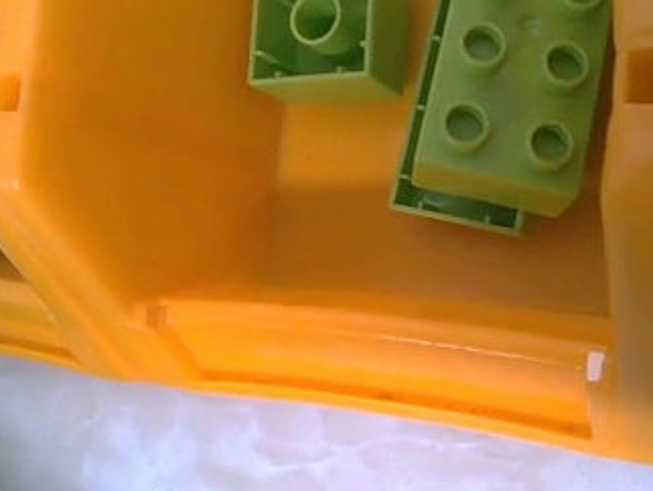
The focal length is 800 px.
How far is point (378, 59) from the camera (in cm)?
17.8
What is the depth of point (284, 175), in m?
0.208
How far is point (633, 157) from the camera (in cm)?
10.0
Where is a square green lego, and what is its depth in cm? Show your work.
Position in the image: (329, 27)
Edges: (252, 22), (406, 22)
Size in pixels = 406 - 252 = 154 px
Real size ~ 3.6 cm
Depth = focal length * real size / size in pixels = 800 * 3.6 / 154 = 18.7 cm
